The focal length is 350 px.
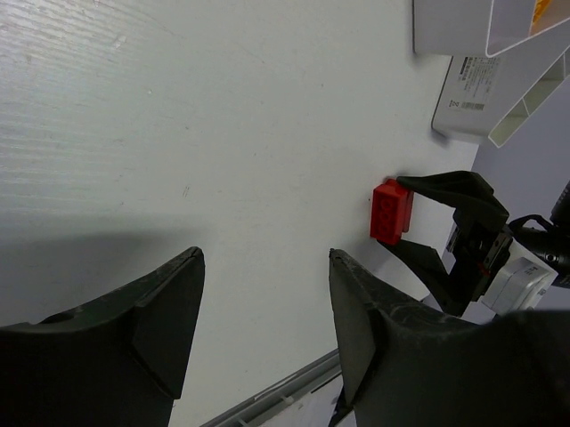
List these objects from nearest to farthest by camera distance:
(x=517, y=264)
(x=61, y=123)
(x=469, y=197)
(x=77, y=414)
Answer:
1. (x=77, y=414)
2. (x=61, y=123)
3. (x=517, y=264)
4. (x=469, y=197)

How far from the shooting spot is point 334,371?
0.47 metres

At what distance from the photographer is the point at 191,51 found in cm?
18.3

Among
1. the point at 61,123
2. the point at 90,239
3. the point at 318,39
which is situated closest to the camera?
the point at 61,123

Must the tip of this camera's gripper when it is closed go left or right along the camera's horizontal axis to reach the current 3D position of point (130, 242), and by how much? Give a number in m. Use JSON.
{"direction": "left", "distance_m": 0.076}

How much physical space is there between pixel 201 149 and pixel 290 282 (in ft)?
0.54

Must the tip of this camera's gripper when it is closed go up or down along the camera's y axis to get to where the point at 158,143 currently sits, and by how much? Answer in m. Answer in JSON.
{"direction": "up", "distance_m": 0.056}

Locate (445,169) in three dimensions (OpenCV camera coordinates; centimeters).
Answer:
(27.2, -7.7, 56.5)

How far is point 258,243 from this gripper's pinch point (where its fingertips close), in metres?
0.12

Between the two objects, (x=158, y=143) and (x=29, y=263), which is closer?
(x=29, y=263)

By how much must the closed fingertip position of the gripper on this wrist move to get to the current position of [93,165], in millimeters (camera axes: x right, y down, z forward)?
(-82, -41, 15)

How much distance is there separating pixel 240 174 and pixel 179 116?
0.197ft

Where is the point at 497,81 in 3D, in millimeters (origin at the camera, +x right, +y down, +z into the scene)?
(258, -160, 407)

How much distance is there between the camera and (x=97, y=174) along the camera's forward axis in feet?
0.55

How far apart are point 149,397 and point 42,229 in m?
0.11

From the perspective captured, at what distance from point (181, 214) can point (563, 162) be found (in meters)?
0.73

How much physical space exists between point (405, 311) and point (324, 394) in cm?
44.0

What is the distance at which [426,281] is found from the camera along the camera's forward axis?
396mm

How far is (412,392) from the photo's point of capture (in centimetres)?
6.0

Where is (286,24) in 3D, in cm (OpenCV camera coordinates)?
(0.5, -12.4, 22.4)

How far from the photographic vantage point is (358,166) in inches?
13.84

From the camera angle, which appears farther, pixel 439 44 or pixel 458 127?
pixel 458 127

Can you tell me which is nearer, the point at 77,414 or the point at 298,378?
the point at 77,414

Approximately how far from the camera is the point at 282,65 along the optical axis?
0.23m

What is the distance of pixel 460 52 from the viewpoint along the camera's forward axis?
331mm

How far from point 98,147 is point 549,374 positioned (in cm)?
17.8

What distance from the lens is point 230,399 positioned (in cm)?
31.2
